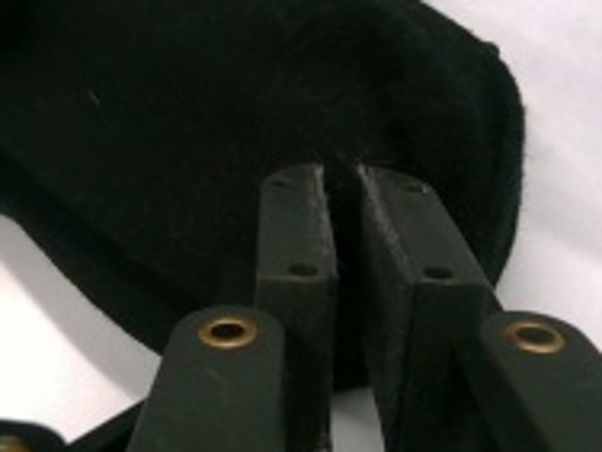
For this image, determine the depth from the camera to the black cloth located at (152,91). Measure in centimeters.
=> 11.5 centimeters
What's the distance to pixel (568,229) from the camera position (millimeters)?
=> 132 millimeters
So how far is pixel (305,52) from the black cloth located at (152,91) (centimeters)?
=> 2.7 centimeters
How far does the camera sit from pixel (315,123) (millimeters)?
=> 106 millimeters
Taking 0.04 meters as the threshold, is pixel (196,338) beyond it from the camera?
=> Yes
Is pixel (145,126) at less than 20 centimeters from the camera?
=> Yes
